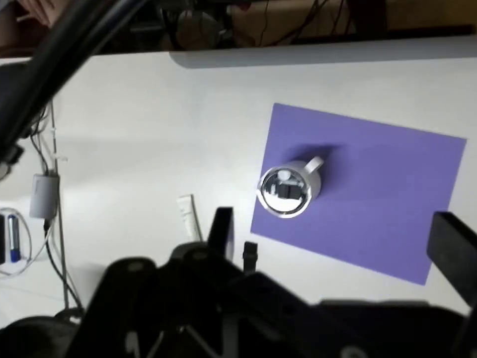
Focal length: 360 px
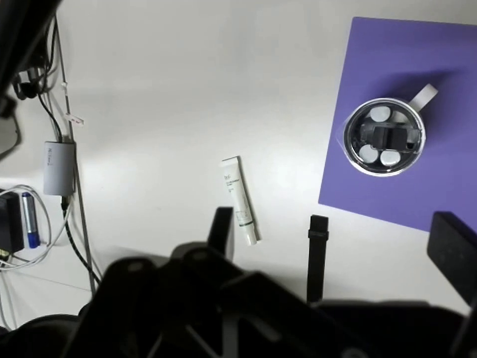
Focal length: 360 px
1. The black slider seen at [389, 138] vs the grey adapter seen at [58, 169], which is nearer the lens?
The black slider.
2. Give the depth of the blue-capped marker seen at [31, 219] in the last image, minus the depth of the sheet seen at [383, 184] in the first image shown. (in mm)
168 mm.
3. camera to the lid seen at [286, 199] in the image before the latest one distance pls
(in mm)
586 mm.
